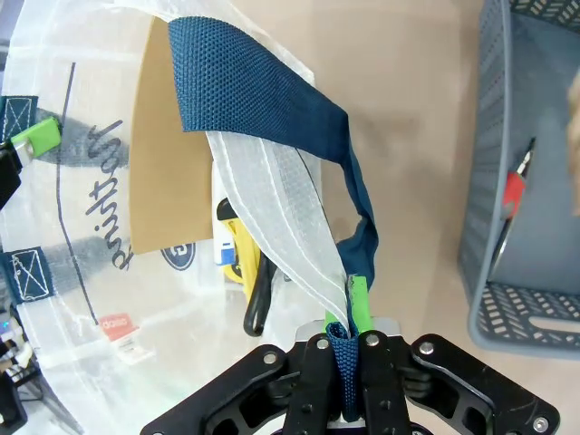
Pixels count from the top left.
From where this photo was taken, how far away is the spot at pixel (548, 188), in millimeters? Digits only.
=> 246
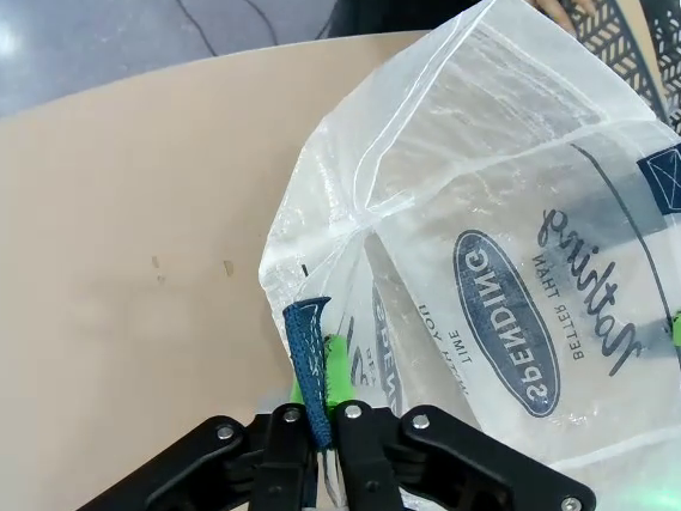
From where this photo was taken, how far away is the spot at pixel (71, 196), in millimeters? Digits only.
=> 314
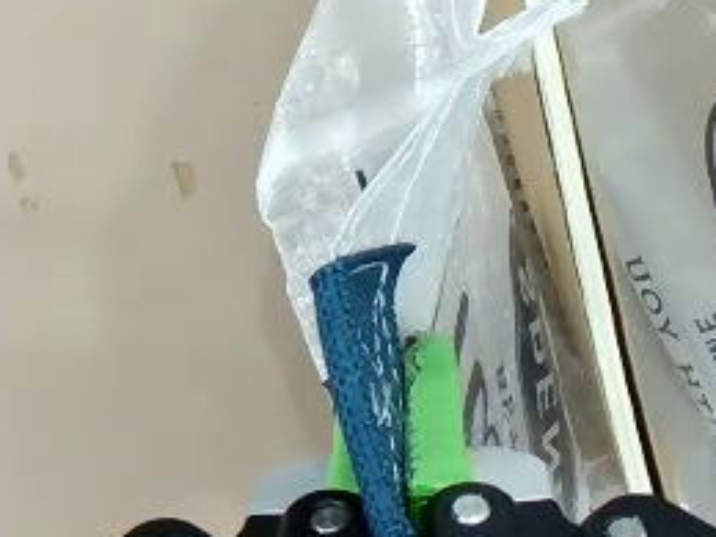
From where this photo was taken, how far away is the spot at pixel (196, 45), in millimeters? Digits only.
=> 344
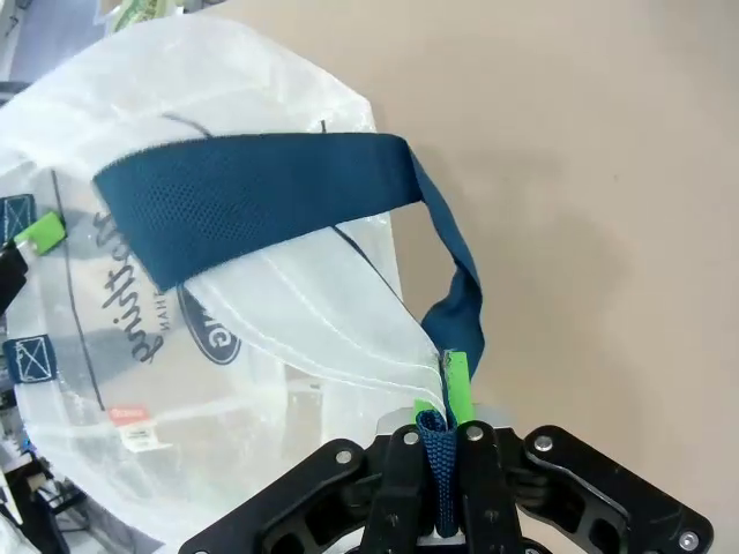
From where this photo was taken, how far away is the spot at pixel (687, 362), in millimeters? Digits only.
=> 264
